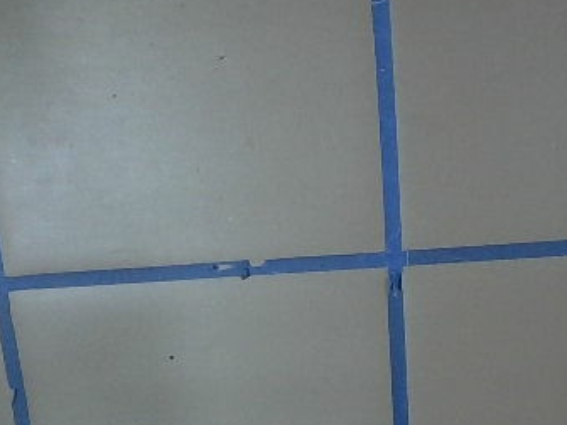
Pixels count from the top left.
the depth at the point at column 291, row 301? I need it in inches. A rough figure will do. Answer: approximately 19 inches
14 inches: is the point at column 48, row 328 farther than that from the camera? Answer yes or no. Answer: yes
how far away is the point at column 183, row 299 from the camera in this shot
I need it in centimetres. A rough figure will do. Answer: approximately 50 centimetres
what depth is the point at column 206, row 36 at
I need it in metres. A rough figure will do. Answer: approximately 0.45 metres
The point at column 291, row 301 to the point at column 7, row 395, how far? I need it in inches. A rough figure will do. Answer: approximately 8 inches
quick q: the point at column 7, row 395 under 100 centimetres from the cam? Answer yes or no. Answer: yes
